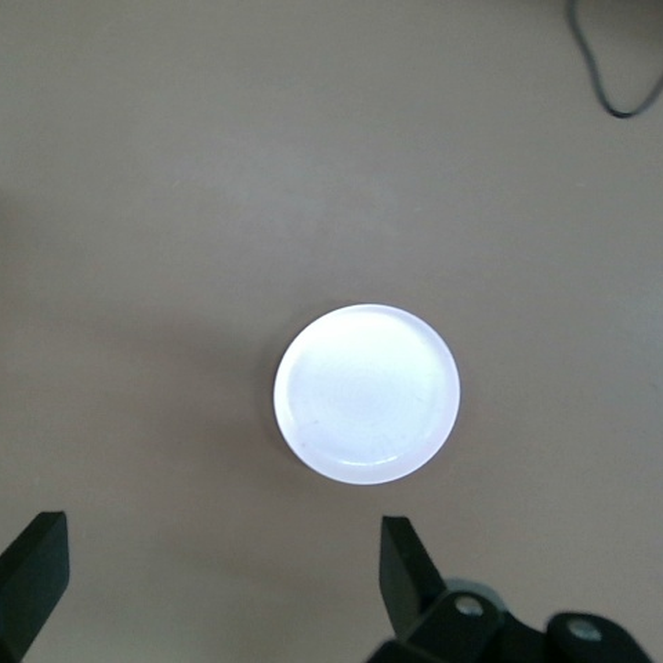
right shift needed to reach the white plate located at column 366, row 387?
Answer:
yes
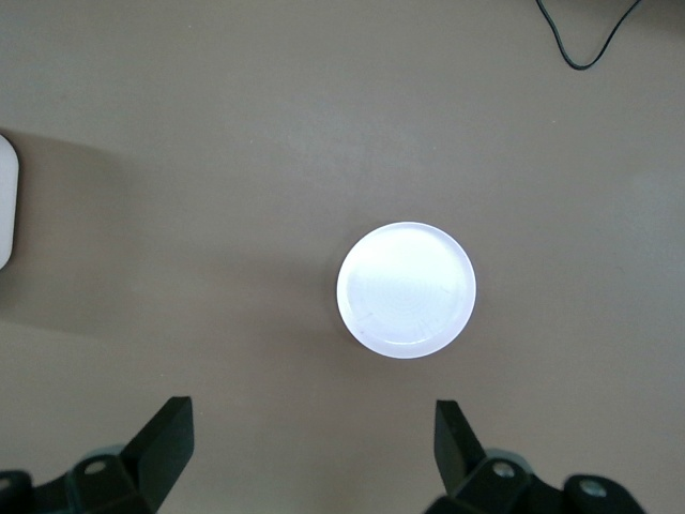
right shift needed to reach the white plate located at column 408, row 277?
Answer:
yes
